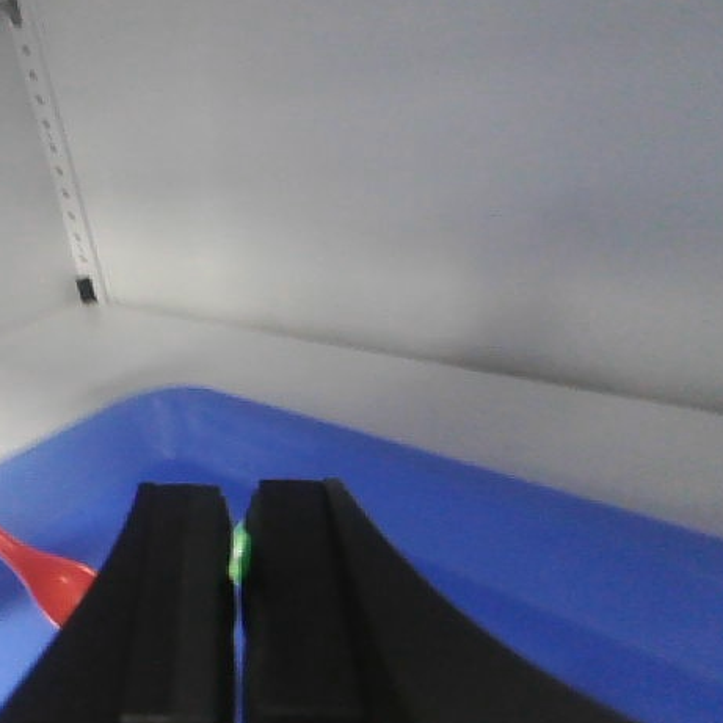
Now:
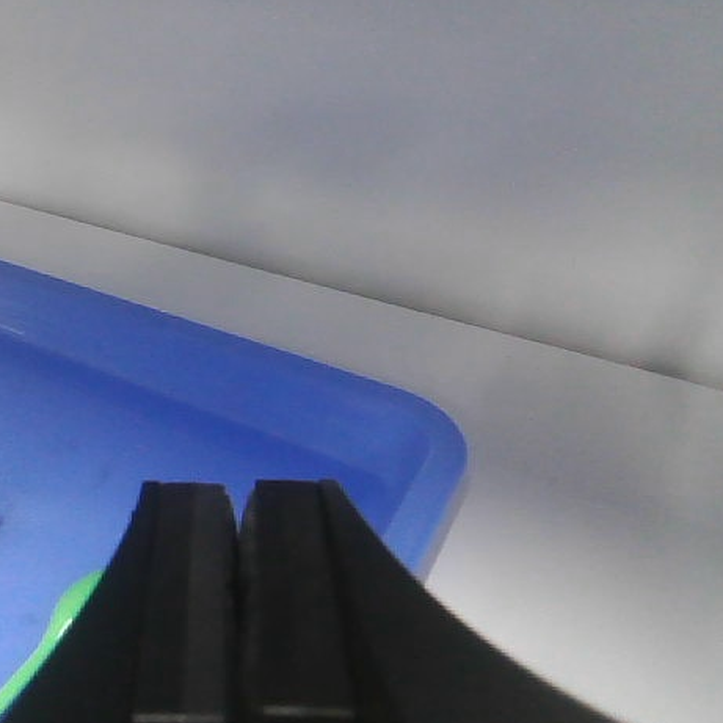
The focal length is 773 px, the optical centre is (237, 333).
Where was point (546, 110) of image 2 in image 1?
out of view
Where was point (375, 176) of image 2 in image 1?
[719, 251]
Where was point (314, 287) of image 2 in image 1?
[643, 407]
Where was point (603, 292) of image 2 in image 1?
out of view
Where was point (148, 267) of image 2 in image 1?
[415, 393]
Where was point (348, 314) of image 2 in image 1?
[703, 442]
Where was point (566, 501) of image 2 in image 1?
out of view
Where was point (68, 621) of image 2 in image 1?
out of view
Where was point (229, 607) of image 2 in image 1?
on the gripper
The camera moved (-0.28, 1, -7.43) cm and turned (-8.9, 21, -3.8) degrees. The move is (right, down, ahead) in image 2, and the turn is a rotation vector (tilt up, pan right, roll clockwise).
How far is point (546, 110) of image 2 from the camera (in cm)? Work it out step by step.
Match in image 1: out of view, so can't triangulate
Depth ≈ 38.8 cm
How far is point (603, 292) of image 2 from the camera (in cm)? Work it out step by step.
Match in image 1: out of view, so can't triangulate
Depth ≈ 41.2 cm
